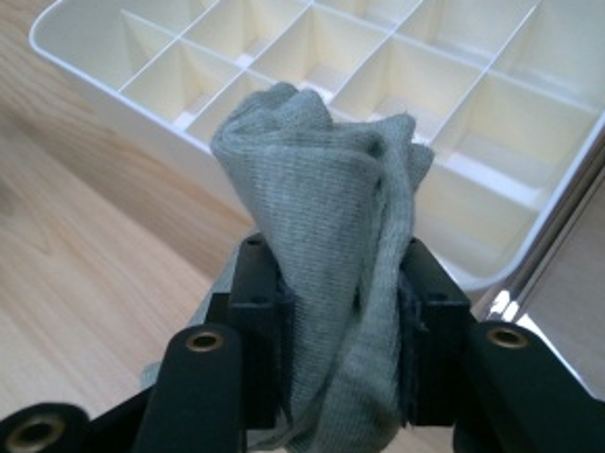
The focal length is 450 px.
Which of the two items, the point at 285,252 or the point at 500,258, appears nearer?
the point at 285,252

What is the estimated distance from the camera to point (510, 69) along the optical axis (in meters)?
0.288

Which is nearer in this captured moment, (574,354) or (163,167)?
(574,354)

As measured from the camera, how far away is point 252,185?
84 millimetres

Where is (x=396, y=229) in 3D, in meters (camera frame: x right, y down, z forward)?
(0.018, 0.001, 0.087)

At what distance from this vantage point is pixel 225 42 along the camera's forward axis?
0.318 metres

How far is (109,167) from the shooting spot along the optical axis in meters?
0.307

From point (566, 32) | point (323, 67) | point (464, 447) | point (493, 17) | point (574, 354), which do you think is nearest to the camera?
point (464, 447)

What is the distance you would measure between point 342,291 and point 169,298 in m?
0.194

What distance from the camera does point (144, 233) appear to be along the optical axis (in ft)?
0.913

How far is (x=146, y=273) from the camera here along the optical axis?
266 millimetres

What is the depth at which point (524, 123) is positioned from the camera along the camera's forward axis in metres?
0.249

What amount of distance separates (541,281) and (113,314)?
0.234 metres

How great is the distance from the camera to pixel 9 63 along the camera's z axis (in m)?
0.374

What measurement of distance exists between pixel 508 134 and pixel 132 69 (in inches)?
10.16

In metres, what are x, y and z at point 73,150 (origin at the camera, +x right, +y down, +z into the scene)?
(-0.164, -0.054, 0.319)

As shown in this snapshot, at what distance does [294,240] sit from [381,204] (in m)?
0.019
